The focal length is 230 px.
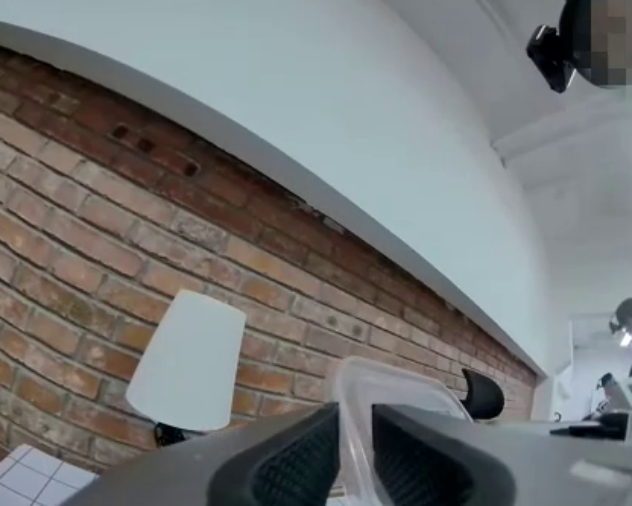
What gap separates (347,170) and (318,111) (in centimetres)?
16.5

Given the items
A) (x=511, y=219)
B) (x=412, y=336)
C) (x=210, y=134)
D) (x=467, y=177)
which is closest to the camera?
(x=210, y=134)

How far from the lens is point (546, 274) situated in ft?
5.757

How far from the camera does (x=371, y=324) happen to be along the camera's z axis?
615mm

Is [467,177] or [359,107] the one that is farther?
[467,177]

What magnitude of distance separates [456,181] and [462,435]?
996 mm

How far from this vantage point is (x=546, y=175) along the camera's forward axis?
1576mm

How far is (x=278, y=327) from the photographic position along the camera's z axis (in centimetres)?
49.1

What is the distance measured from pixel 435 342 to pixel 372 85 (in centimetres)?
93.7

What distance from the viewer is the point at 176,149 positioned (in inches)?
18.91

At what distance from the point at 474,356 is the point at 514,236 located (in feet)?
2.833

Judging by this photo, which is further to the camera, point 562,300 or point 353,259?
point 562,300

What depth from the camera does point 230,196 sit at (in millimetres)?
516

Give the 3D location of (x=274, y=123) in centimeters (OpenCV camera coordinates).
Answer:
(-8.8, -26.2, 44.9)

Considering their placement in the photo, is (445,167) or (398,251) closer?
(398,251)

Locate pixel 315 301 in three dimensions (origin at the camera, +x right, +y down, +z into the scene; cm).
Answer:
(-0.3, 11.8, 55.0)

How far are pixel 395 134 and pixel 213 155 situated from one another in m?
0.521

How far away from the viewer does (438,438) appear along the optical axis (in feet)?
0.184

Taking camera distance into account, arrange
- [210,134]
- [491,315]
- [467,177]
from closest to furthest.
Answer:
[210,134] < [491,315] < [467,177]

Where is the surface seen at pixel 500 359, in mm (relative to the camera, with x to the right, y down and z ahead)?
(1138, 629, 1040)

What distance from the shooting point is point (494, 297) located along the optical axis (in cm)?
80.4

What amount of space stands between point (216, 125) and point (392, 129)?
506 millimetres

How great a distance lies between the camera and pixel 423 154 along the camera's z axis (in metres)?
0.728
